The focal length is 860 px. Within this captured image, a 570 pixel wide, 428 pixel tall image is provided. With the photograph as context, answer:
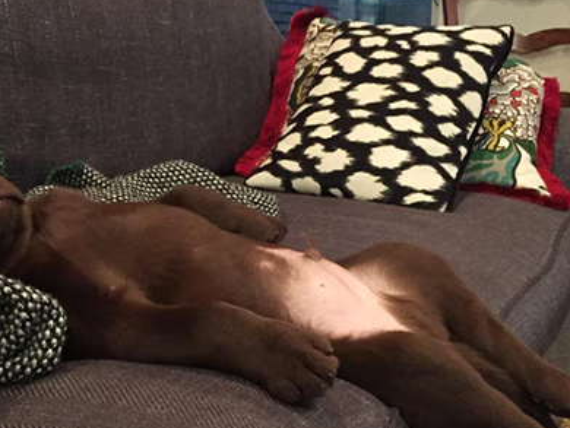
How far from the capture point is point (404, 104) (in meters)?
2.01

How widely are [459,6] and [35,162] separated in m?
2.26

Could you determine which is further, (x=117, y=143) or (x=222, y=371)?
(x=117, y=143)

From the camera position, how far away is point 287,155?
203 cm

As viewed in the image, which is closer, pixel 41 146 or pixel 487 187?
pixel 41 146

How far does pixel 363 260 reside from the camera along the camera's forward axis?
132cm

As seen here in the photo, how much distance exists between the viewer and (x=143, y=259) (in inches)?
46.1

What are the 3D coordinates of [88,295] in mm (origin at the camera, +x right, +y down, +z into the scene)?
(-249, 103, 1075)

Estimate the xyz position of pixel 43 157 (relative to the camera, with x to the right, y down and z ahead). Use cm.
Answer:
(-47, -11, 165)

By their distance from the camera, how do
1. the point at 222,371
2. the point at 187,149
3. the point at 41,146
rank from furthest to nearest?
1. the point at 187,149
2. the point at 41,146
3. the point at 222,371

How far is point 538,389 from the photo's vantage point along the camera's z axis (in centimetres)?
120

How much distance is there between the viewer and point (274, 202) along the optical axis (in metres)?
1.66

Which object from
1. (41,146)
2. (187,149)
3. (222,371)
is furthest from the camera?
(187,149)

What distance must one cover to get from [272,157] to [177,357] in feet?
3.65

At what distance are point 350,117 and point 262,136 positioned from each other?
0.38 m

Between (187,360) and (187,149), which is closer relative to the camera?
(187,360)

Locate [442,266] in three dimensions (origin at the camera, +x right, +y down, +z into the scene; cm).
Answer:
(24, 8, 132)

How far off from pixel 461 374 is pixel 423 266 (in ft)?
0.97

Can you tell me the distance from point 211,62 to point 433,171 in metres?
0.62

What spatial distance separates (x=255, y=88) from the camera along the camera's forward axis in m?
2.34

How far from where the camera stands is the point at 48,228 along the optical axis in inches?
46.1

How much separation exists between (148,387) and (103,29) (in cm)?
108

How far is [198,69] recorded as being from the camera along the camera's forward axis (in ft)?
6.85
